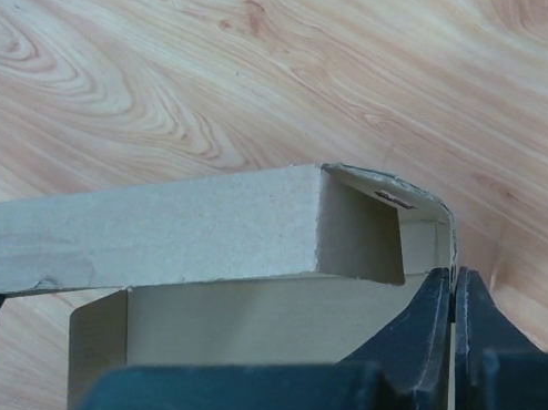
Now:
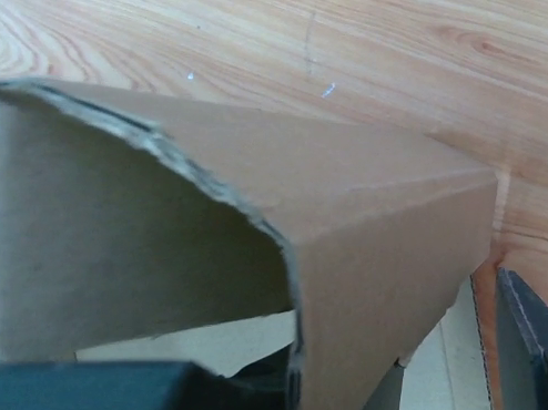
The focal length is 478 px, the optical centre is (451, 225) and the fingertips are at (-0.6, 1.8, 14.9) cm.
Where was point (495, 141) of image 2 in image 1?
[502, 258]
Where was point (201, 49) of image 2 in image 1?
[304, 148]
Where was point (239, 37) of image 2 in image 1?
[334, 147]
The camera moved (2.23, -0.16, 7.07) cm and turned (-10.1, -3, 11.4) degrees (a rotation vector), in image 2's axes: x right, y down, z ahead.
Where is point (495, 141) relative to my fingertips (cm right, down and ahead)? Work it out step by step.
In image 1: (502, 258)
Lens distortion: small
With the camera's turn undone = (502, 258) rotated by (10.1, 3, -11.4) degrees = (525, 161)
Shift in x = 525 − 495 = 30 px
Pixels from centre = 525 − 451 = 74 px
Depth = (focal length × move right − pixels from centre × move ahead) ÷ shift = (478 × 2.23 − 74 × 7.07) ÷ 30 = (1065.94 − 523.18) ÷ 30 = 542.76 ÷ 30 = 18.1 cm
Right of the camera = (x − centre x) × depth ÷ focal length = (495 − 451) × 18.1 ÷ 478 = 1.7 cm
Down from the camera = (y − centre y) × depth ÷ focal length = (141 − 225) × 18.1 ÷ 478 = -3.2 cm
Offset = (right, down, depth) − fingertips = (1.7, -3.2, 18.1) − (-0.6, 1.8, 14.9) = (2.3, -5.0, 3.2) cm
If I closed now, would that point be between the fingertips? no
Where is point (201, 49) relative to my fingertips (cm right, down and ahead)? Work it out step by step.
In image 1: (304, 148)
Lens distortion: small
With the camera's turn undone = (304, 148) rotated by (10.1, 3, -11.4) degrees = (305, 90)
Shift in x = 305 − 201 = 104 px
Pixels from centre = 305 − 451 = -146 px
Depth = (focal length × move right − pixels from centre × move ahead) ÷ shift = (478 × 2.23 − (-146) × 7.07) ÷ 104 = (1065.94 − (-1032.22)) ÷ 104 = 2098.16 ÷ 104 = 20.2 cm
Right of the camera = (x − centre x) × depth ÷ focal length = (201 − 451) × 20.2 ÷ 478 = -10.6 cm
Down from the camera = (y − centre y) × depth ÷ focal length = (49 − 225) × 20.2 ÷ 478 = -7.4 cm
Offset = (right, down, depth) − fingertips = (-10.6, -7.4, 20.2) − (-0.6, 1.8, 14.9) = (-10.0, -9.2, 5.3) cm
If I closed now, would that point be between the fingertips? no
